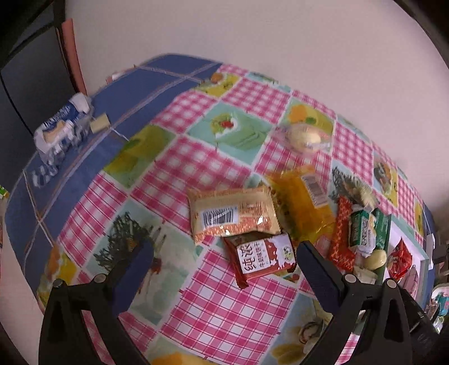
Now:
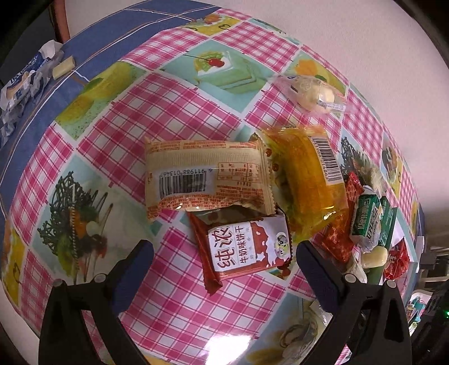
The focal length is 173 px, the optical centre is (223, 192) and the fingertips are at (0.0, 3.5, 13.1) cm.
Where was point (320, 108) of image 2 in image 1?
[310, 150]
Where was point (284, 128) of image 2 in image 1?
[283, 172]
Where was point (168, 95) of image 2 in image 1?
[197, 156]
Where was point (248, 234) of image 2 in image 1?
[263, 247]
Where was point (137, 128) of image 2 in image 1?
[178, 181]
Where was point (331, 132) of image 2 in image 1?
[323, 166]
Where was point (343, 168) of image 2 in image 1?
[335, 194]
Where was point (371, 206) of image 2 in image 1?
[360, 220]
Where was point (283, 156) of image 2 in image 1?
[283, 192]
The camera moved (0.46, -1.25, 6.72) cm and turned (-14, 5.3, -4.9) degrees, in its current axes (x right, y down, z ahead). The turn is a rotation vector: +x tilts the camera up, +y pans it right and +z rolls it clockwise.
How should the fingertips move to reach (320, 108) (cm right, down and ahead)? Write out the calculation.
Same point in image 1: (310, 150)
Lens distortion: too large to triangulate
Depth by eye: about 16.6 cm
Right of the camera: about 11.7 cm
Down from the camera: about -10.1 cm
From the fingertips = (right, down, depth) - fingertips = (11.7, -10.1, 16.6) - (0.0, 3.5, 13.1) = (11.7, -13.6, 3.5) cm
Between the fingers? no
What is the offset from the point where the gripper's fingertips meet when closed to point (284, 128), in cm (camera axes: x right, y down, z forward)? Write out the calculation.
Same point in image 1: (283, 172)
Lens distortion: too large to triangulate
Depth by eye: about 15.7 cm
Right of the camera: about 6.1 cm
Down from the camera: about -6.4 cm
From the fingertips = (right, down, depth) - fingertips = (6.1, -6.4, 15.7) - (0.0, 3.5, 13.1) = (6.1, -9.9, 2.6) cm
Between the fingers? no
